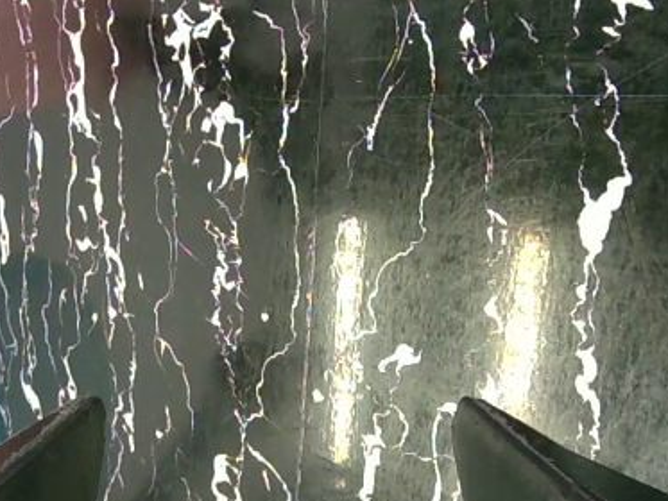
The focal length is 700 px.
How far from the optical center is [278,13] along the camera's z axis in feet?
1.083

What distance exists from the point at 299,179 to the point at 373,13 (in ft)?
0.257

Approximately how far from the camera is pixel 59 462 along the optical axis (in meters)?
0.114

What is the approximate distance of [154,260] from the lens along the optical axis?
40.4 cm

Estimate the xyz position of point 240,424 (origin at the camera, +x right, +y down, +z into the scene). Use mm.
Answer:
(-51, 95, 372)

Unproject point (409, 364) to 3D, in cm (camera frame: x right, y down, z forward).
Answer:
(3.2, 4.9, 30.2)

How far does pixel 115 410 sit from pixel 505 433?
37.7 cm

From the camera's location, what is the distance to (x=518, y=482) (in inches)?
4.31

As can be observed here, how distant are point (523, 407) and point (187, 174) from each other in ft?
0.698

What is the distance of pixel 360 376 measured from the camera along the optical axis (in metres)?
0.319

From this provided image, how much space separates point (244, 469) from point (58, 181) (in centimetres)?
23.0

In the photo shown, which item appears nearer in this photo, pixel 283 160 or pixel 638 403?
pixel 638 403

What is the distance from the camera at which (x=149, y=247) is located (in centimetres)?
40.6

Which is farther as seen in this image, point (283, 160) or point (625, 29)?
point (283, 160)

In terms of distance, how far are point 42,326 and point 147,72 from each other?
0.699ft

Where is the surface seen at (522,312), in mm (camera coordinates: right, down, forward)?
(71, 24, 270)

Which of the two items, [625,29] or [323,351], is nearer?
[625,29]

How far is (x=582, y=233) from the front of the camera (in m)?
0.254

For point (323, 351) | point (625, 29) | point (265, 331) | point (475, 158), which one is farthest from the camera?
point (265, 331)

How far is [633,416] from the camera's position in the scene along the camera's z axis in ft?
0.811

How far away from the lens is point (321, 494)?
341 millimetres

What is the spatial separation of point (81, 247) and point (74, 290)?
3.2 centimetres

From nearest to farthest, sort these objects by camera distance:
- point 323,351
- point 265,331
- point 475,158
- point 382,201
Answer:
point 475,158 < point 382,201 < point 323,351 < point 265,331
